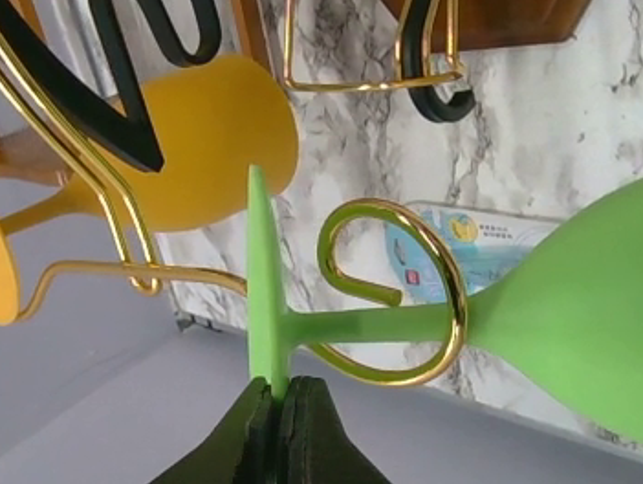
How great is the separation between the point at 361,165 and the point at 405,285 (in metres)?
0.096

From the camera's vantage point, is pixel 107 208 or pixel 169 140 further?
pixel 169 140

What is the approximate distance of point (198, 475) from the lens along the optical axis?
0.091 m

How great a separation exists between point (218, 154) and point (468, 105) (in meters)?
0.143

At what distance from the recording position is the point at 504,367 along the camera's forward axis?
0.519 meters

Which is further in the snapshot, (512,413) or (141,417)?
(141,417)

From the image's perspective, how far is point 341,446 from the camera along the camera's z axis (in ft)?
0.334

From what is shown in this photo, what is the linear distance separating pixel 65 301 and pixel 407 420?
378mm

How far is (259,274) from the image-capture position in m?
0.155

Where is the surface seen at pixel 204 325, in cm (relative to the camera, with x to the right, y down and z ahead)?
(-13.5, 9.7, 82.4)

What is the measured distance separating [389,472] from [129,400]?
31.5 cm

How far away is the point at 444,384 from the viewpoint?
572 millimetres

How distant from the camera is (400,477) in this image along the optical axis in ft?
1.824

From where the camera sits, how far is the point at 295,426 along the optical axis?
11.2 centimetres

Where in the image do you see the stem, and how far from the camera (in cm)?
(359, 329), 15.8 cm

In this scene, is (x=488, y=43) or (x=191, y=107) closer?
(x=191, y=107)

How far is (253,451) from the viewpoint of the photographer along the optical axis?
10.0cm

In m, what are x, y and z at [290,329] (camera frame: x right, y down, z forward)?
(-0.007, 0.019, 0.154)
